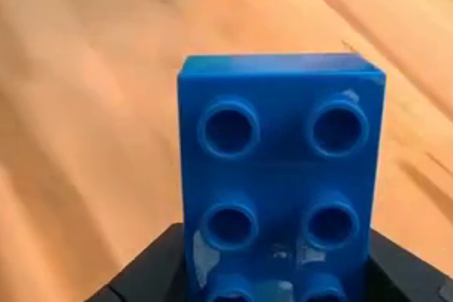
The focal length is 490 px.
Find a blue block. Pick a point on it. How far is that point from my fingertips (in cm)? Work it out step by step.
Where the fingertips would meet: pixel (262, 242), depth ≈ 10.9 cm
Blue block: pixel (281, 112), depth ≈ 7.8 cm
Forward = object depth - fingertip depth = 7.8 - 10.9 = -3.1 cm
Right of the fingertips ≈ 0.0 cm
Down from the fingertips ≈ -2.6 cm
Straight-line distance = √(forward² + right² + down²) = √((-3.1)² + 0.0² + (-2.6)²) = 4.0 cm
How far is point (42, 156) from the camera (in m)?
0.361
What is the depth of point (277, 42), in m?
0.354
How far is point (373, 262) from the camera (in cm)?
8.3
